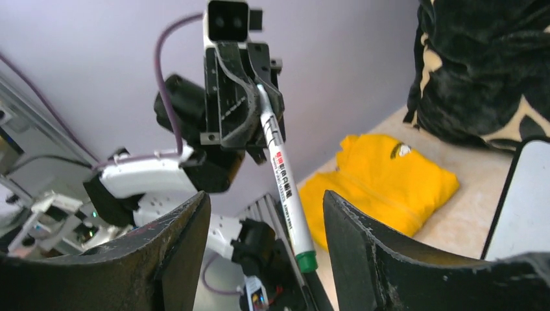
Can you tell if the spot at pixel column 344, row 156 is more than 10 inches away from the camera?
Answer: yes
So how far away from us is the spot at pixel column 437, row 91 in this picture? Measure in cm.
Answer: Approximately 52.1 centimeters.
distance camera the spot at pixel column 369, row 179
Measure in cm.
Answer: Approximately 59.6 centimeters.
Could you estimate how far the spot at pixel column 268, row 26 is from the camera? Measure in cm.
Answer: That's 66.7 centimeters.
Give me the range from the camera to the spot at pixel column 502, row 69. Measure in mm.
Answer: Somewhere near 404 millimeters.
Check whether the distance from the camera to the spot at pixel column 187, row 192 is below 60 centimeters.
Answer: yes
